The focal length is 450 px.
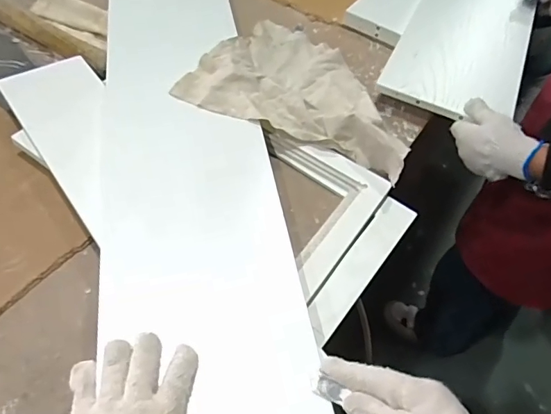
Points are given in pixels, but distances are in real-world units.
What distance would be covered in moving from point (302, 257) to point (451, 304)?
2.414 feet

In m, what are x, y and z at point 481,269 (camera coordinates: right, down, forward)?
(0.387, 0.117, 0.848)

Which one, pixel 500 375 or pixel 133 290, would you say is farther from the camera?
pixel 500 375

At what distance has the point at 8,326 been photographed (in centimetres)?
46.5

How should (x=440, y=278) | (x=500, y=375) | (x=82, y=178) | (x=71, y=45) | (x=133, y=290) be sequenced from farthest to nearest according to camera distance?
(x=500, y=375)
(x=440, y=278)
(x=71, y=45)
(x=82, y=178)
(x=133, y=290)

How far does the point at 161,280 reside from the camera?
467mm

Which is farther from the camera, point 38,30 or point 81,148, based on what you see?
point 38,30

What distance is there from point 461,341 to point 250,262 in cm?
84.9

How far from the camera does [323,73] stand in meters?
0.727

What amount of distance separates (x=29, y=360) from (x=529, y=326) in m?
1.549

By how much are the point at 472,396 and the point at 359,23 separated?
1.077 m

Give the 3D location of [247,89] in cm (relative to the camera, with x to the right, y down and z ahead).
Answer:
(-4.0, -16.5, 63.7)

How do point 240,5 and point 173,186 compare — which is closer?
point 173,186

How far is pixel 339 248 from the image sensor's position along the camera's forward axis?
1.743 feet

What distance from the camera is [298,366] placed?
42.3 centimetres

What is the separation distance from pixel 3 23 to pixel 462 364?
4.531ft

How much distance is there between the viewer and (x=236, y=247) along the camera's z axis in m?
0.499

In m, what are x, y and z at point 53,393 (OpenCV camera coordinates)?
(-0.212, 0.179, 0.432)

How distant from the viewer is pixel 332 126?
61.8 cm

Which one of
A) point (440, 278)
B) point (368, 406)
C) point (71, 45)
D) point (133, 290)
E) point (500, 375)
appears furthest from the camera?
point (500, 375)

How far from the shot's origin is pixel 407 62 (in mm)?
719

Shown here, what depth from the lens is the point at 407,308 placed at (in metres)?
1.351

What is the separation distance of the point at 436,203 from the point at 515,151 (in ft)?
3.702
